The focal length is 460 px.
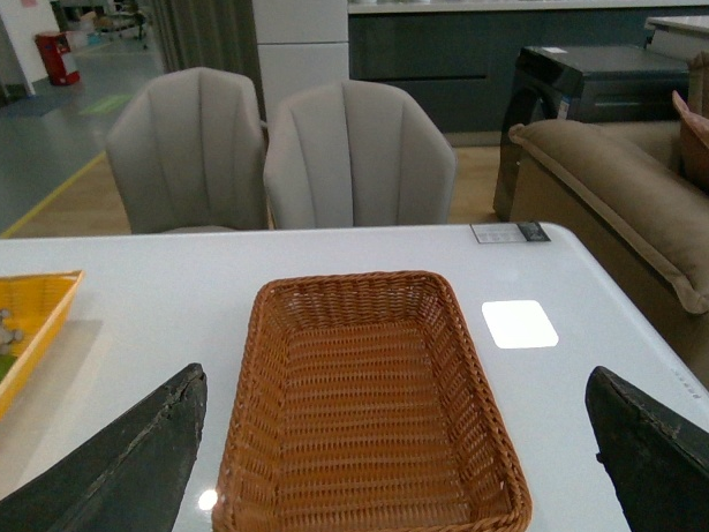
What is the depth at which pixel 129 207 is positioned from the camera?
4.575 ft

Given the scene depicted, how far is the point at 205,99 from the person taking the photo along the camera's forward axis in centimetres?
123.5

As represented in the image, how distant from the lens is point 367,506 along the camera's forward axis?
1.323ft

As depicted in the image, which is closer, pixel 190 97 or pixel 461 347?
pixel 461 347

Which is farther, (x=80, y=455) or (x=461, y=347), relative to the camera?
(x=461, y=347)

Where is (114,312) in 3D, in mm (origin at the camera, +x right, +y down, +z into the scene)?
(-351, 67, 669)

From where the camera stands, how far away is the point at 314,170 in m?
1.08

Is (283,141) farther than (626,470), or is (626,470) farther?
(283,141)

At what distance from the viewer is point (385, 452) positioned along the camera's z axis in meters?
0.45

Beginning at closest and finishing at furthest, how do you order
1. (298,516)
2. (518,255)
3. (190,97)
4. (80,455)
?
(80,455)
(298,516)
(518,255)
(190,97)

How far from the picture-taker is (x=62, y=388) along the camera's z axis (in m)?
0.55

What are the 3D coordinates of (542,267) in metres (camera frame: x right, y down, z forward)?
(0.313, 0.002, 0.761)

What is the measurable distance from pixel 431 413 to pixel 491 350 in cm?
14.5

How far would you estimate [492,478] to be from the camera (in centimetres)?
38.2

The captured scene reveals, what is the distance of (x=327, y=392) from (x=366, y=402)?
4.5 cm

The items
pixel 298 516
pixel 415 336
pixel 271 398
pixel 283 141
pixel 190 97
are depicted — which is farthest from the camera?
pixel 190 97

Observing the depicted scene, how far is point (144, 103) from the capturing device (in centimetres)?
129.3

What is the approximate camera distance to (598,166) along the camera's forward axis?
1244 mm

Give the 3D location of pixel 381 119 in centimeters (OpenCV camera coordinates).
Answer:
(6.0, -33.0, 104.0)

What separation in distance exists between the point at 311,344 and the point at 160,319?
235 mm

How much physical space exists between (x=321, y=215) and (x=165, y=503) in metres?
1.06

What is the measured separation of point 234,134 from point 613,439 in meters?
1.27
